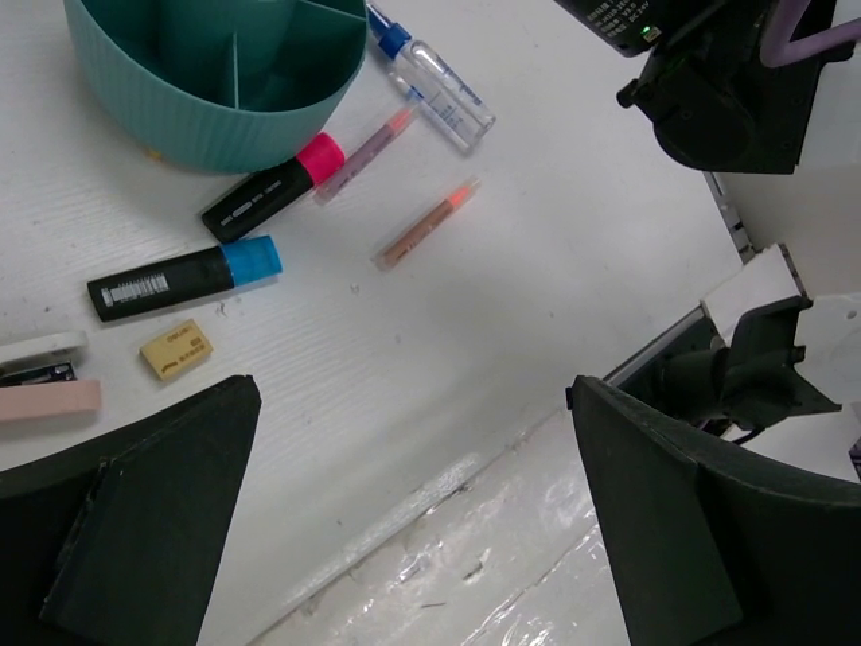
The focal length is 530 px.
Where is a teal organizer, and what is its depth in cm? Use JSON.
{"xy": [222, 86], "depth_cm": 27.7}
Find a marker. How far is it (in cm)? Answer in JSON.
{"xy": [175, 281], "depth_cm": 29.7}
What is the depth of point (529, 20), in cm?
51.0
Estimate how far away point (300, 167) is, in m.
0.345
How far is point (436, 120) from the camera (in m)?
0.427
